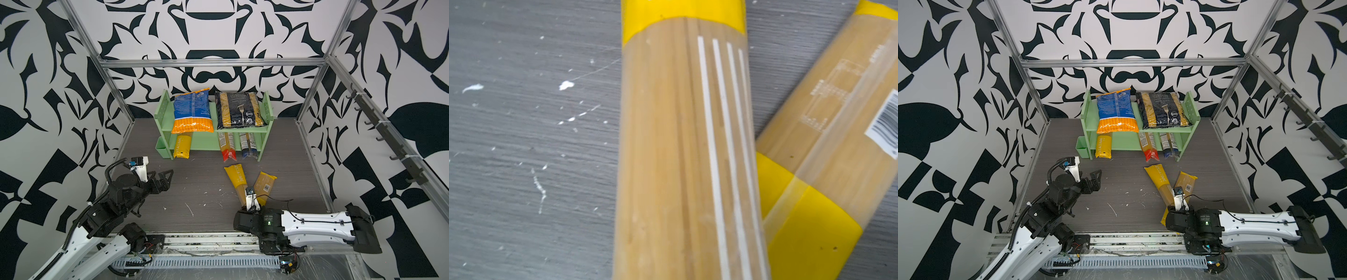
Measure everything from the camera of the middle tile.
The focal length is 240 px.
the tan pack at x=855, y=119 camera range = 14.4 cm
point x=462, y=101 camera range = 21.4 cm
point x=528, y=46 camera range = 22.2 cm
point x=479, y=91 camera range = 21.5 cm
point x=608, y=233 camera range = 17.0 cm
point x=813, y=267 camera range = 12.5 cm
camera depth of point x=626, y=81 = 10.5 cm
